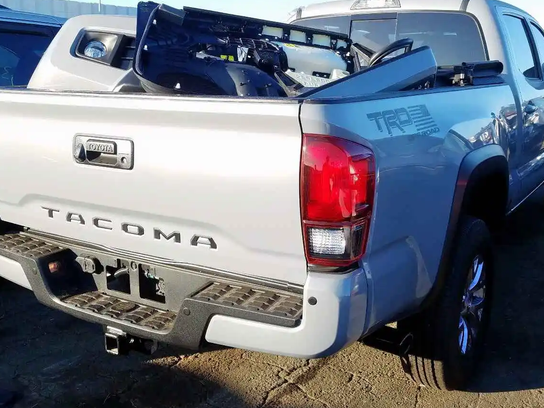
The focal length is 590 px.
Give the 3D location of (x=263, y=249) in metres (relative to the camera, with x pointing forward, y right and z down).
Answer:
(2.19, -0.03, 0.17)

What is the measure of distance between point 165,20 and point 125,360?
6.35ft

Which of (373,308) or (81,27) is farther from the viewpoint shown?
(81,27)

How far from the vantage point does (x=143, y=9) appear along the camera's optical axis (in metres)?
3.15

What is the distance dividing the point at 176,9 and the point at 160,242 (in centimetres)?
140

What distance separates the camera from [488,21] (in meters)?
3.94

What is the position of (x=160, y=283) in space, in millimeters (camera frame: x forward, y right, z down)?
(2559, -472, 339)

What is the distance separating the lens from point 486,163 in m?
3.08

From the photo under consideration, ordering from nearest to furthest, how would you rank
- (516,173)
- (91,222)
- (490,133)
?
(91,222) → (490,133) → (516,173)

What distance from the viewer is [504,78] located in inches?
151

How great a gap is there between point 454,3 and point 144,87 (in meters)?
2.30

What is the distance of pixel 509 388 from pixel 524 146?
1809 millimetres

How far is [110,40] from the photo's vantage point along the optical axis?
3.54 meters

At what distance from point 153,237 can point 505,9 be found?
3.27m

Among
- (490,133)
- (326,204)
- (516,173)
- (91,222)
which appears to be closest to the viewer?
(326,204)

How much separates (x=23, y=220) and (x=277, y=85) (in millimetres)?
1532

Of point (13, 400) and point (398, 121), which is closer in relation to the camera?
point (398, 121)

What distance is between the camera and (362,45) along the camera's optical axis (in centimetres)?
434

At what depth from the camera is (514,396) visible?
3.05m

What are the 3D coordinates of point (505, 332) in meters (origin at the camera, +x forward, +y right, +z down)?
(3.74, 1.51, 0.83)

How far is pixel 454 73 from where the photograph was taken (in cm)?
341

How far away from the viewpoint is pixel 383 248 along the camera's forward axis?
2.20 m

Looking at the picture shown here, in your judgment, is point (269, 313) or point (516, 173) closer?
point (269, 313)
